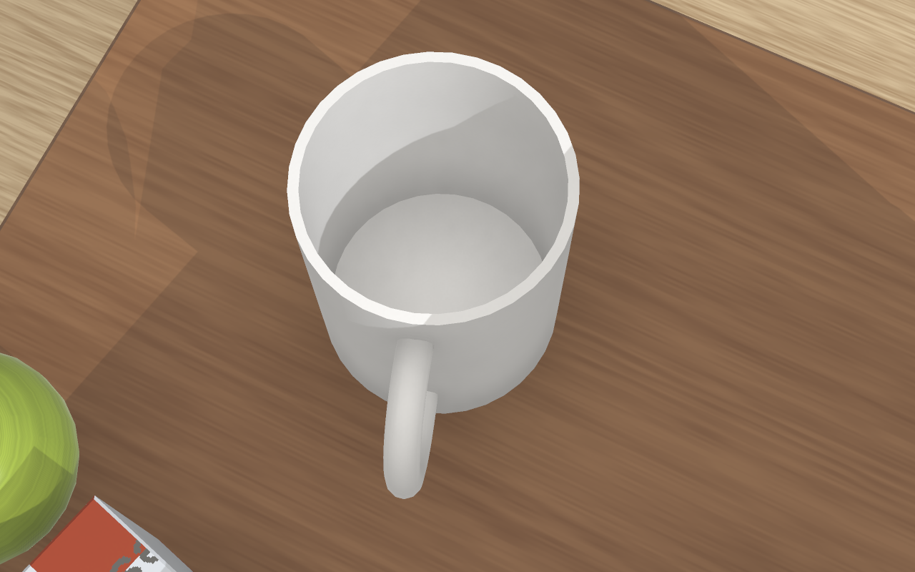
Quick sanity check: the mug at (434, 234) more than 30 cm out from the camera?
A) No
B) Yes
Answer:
B
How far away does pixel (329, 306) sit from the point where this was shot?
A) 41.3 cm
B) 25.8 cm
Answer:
A
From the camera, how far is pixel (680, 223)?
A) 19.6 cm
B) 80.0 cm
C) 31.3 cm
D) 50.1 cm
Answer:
D
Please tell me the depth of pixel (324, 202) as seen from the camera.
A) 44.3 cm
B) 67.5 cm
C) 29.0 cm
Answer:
A
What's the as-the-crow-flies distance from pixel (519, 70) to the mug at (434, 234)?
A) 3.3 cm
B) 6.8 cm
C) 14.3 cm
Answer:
B
